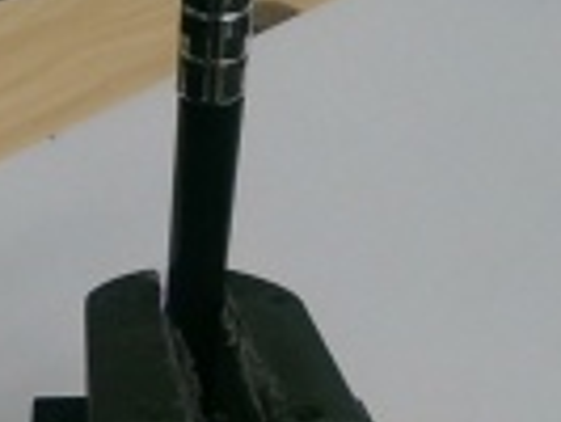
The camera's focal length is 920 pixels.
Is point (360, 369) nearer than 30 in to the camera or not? yep
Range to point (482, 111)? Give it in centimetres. about 43.5 cm
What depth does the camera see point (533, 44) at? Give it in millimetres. about 476 mm
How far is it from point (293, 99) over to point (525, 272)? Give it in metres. about 0.118 m
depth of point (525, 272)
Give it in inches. about 15.0 in
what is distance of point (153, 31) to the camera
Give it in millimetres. about 442 mm
